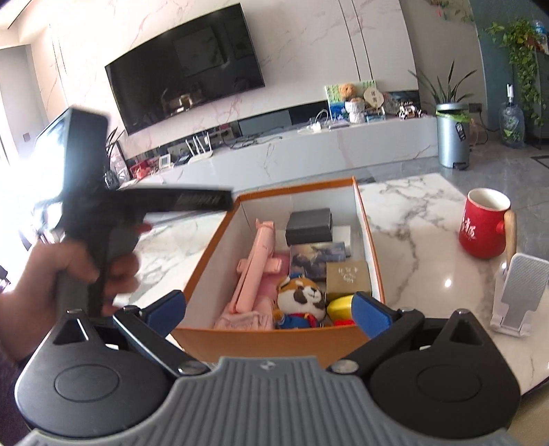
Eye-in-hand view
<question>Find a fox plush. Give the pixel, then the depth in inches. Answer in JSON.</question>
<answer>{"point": [301, 302], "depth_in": 11.3}</answer>
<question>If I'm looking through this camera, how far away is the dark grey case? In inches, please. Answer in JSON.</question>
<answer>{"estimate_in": 15.3}</answer>
